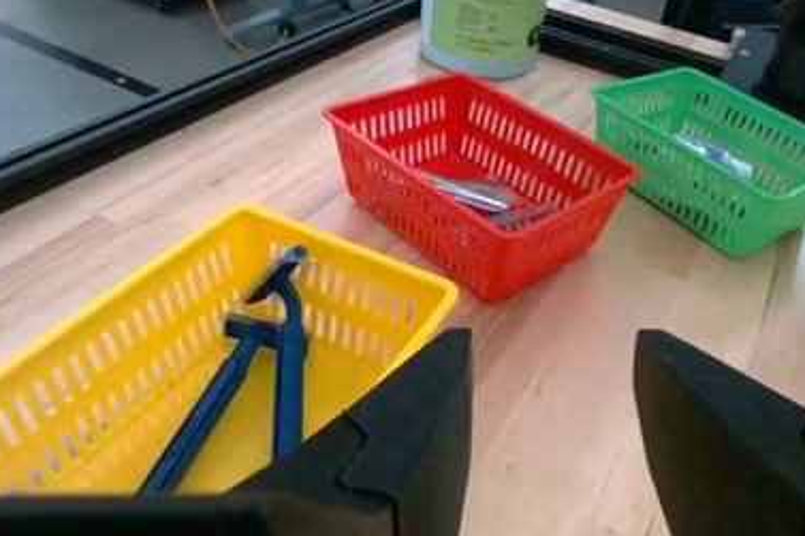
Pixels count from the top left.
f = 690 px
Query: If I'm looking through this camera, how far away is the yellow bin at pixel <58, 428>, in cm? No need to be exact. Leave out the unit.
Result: 24
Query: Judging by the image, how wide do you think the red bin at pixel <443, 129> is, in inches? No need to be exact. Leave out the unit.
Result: 6
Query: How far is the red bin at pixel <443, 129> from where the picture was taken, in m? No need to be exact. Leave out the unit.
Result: 0.46
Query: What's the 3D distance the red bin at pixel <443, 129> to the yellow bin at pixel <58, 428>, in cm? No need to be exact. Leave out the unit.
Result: 29
